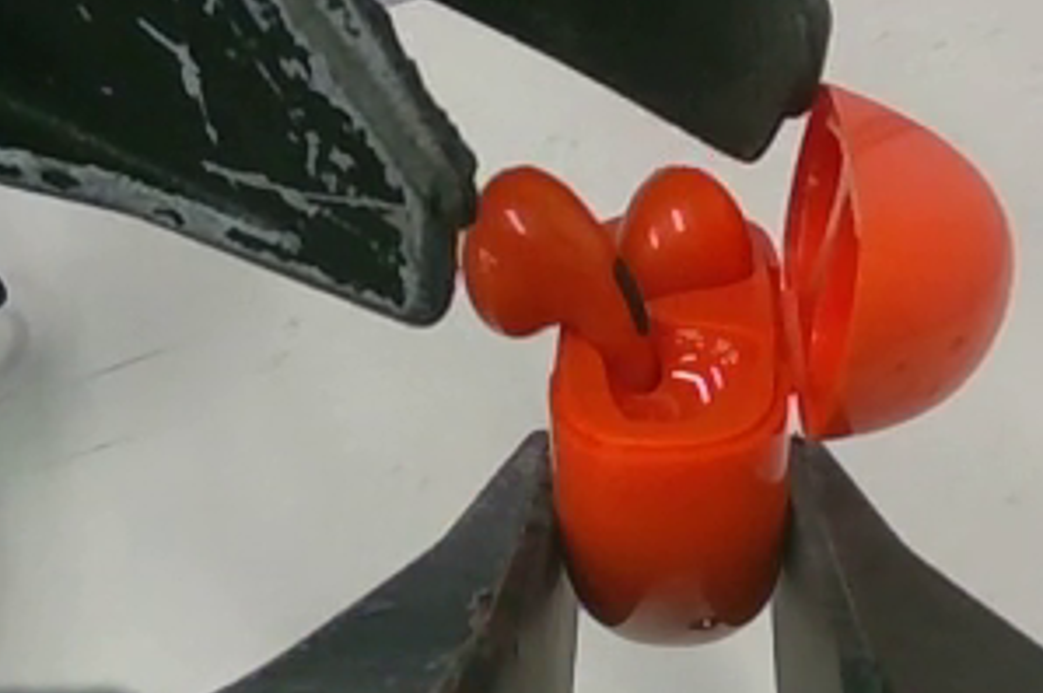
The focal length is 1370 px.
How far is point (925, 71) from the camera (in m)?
0.598
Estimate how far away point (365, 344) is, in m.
0.503
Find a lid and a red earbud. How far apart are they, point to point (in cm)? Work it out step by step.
Lid: pixel (901, 243), depth ≈ 10.8 cm
Red earbud: pixel (680, 239), depth ≈ 12.8 cm
Difference in the image plane ≈ 1.8 cm
Depth difference = 12.8 − 10.8 = 2.0 cm
Distance = √(difference in the image plane² + depth difference²) = √(1.8² + 2.0²) = 2.7 cm
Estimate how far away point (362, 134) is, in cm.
9.3
